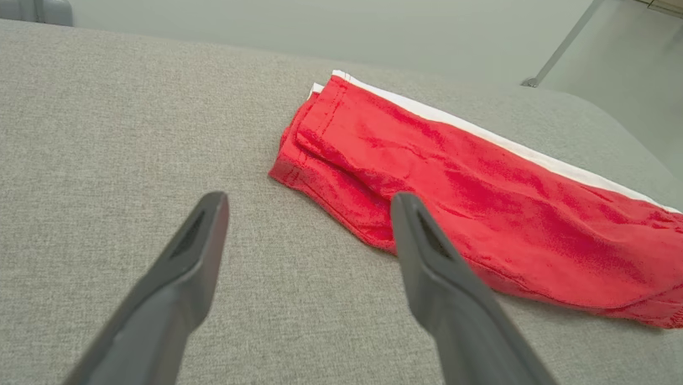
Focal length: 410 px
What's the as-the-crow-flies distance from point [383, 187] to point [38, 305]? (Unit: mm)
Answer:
Approx. 191 millimetres.
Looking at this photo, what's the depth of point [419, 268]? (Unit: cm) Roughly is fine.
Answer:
Approx. 8 centimetres.
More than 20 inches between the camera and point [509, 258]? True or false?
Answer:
False.
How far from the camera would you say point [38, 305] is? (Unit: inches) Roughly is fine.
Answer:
Approx. 7 inches.
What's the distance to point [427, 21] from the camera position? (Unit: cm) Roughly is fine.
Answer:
Approx. 73 centimetres.
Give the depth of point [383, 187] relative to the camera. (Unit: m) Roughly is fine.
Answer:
Approx. 0.26 metres.
